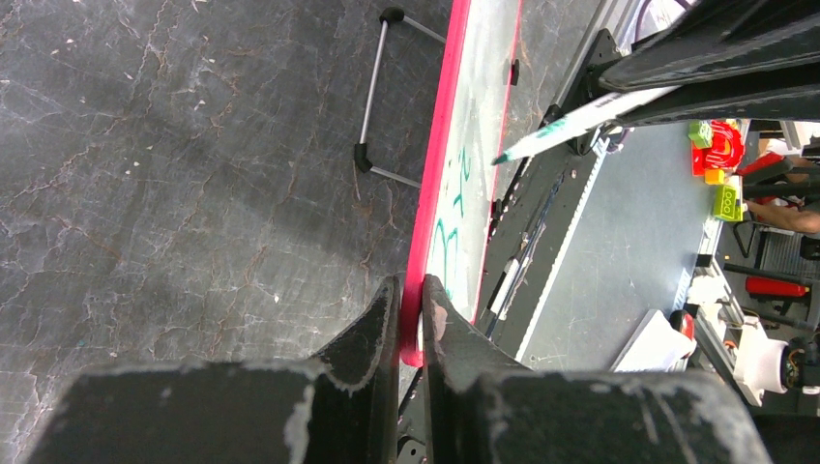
Distance the end effector must still advance to come level with the thin metal leg located at (411, 23)?
33.0 centimetres
The marker located at (616, 103): how far in front of the fingers, along the direction the hand points?
6.3 centimetres
For the marker located at (616, 103), what's the left/right correction for the gripper?
right by 8.2 centimetres
